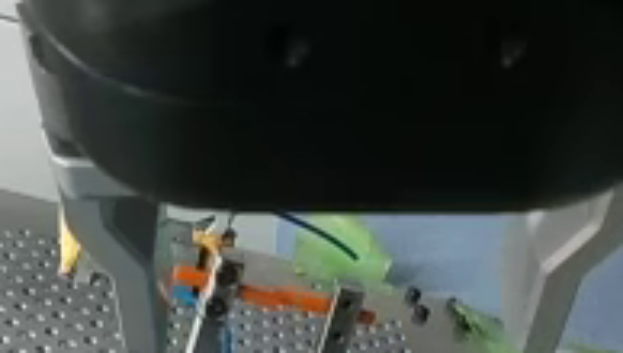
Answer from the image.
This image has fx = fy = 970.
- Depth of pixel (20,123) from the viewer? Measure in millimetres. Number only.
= 1095
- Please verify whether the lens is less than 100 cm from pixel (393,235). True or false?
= True.
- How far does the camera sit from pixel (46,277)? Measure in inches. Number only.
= 21.3
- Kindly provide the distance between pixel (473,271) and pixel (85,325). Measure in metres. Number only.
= 0.369
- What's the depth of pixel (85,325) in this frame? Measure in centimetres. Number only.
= 49.6
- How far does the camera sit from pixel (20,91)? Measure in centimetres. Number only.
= 108.8
